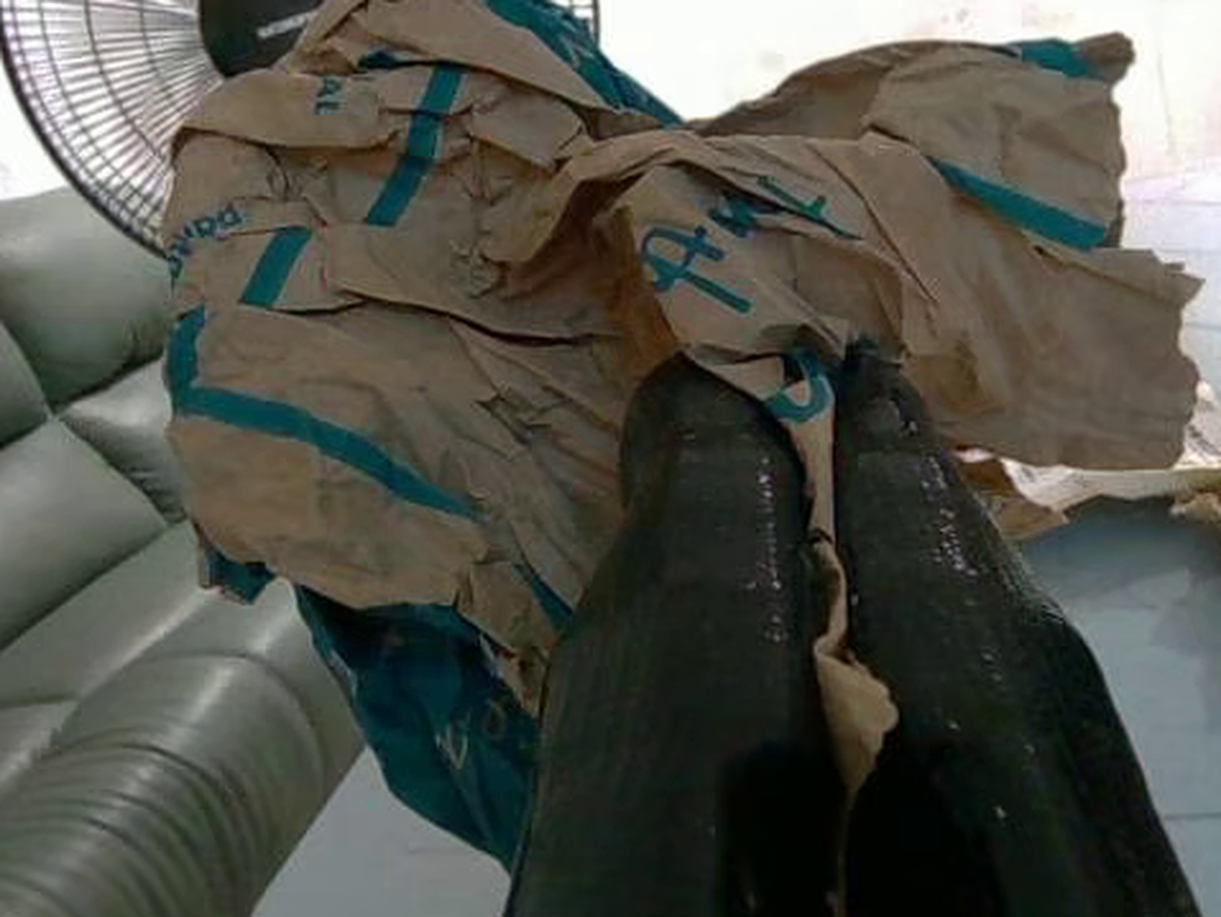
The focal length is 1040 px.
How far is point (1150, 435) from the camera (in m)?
0.122
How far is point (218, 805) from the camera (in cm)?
90.0
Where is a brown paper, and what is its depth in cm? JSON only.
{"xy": [443, 356], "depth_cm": 12.0}
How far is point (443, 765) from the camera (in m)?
0.101
